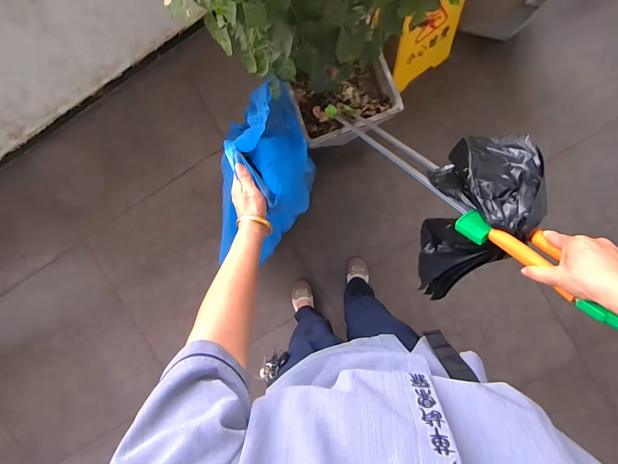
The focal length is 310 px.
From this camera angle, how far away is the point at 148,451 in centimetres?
25.2

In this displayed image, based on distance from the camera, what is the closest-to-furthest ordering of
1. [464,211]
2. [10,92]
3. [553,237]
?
[553,237], [464,211], [10,92]

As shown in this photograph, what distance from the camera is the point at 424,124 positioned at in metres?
1.259

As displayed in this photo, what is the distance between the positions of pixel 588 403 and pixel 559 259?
1.325 meters

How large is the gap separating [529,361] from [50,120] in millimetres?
2150

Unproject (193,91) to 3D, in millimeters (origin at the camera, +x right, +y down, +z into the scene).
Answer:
(-467, -566, 1242)

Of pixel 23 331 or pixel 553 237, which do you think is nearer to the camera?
pixel 553 237

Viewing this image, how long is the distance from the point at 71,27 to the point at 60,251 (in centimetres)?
84.0

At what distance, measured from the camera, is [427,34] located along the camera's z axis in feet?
3.299

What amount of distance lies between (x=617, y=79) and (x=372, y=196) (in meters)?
0.988

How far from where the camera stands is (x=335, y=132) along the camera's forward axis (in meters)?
0.903

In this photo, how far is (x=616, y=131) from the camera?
1.201 meters

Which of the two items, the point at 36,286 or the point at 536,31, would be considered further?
the point at 36,286

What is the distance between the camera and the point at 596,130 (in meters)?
1.213

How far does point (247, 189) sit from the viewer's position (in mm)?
494

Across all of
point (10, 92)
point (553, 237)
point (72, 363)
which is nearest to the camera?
point (553, 237)

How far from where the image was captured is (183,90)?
1.247 meters

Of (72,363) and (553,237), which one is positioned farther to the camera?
(72,363)

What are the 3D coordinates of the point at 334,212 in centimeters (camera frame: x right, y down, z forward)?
(10.3, -7.8, 124.1)

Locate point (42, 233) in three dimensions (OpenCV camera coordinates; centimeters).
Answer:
(-110.4, 0.7, 127.7)

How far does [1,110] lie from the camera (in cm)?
110.5

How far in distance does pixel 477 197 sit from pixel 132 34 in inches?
52.35

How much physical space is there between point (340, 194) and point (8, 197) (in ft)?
4.347
